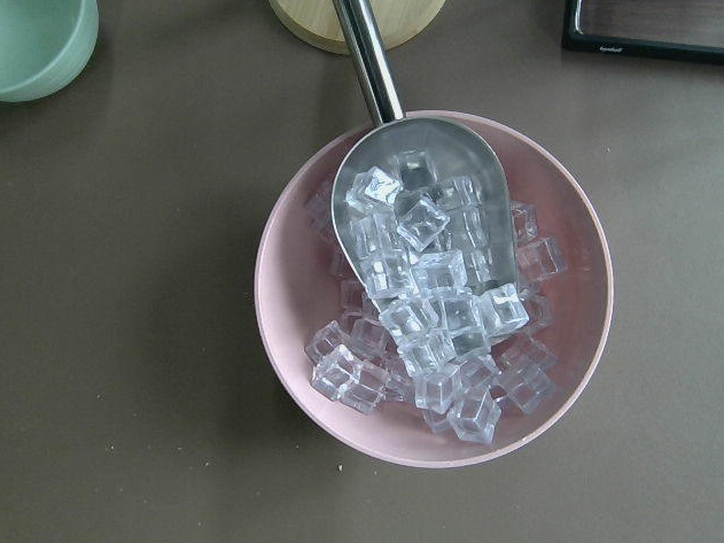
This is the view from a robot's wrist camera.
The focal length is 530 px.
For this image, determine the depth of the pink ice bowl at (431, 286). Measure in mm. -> 296
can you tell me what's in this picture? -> a pink bowl of clear ice-like cubes with a metal scoop resting in it sits on a dark brownish-grey surface, with parts of a pale green container, a round wooden piece and a black-edged object along the top.
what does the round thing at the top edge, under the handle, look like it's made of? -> it looks like it's made of light-coloured wood.
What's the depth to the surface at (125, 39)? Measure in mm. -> 421
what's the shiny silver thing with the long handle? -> a metal scoop
